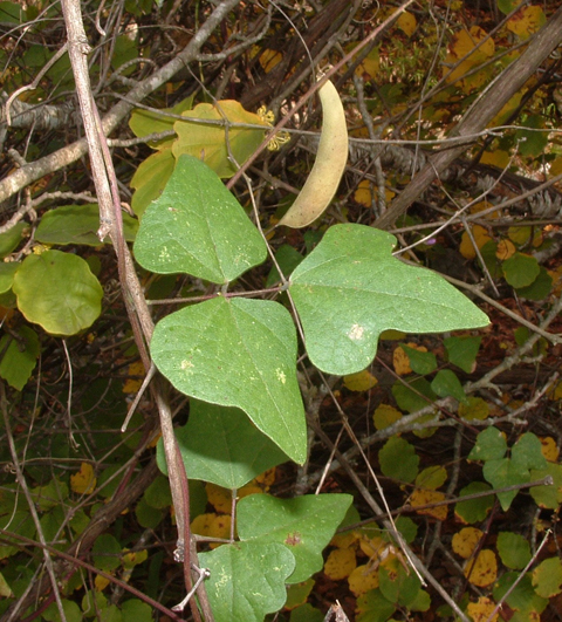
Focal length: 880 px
What's the depth to the green leaf near column 368, row 298? ~272 mm.
Let me know the depth of pixel column 189, row 449. ~313 mm.
How far does the camera sit from the curved seed pod near column 322, row 163? ~323 mm.
How far off is pixel column 15, row 361 from whoever took this picture? ~426 mm.
How far does the camera sit from the yellow leaf near column 429, row 499? ~529 mm.
From where this photo was taken, how far away is pixel column 91, row 287? ~339 mm.
what depth is pixel column 177, row 184 at ~274 mm.
The yellow leaf near column 429, row 499 to the green leaf near column 368, row 298, how far? ~290 mm.
